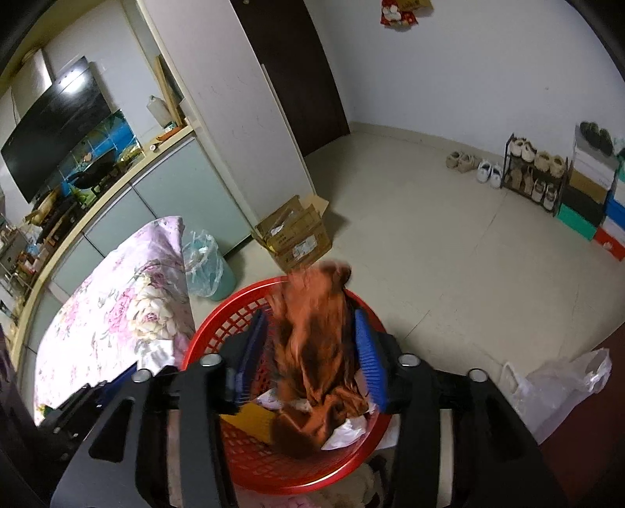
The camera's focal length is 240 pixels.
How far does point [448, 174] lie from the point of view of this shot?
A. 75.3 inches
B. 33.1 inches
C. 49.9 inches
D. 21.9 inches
C

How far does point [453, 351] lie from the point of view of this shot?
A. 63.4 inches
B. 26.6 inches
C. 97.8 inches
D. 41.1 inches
B

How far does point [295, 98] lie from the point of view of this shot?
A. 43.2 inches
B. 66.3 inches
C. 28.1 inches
B

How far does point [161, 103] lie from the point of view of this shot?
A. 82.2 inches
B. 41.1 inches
B

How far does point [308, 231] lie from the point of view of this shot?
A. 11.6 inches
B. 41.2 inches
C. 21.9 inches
B

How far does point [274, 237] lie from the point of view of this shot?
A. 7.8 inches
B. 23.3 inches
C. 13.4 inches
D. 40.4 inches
D

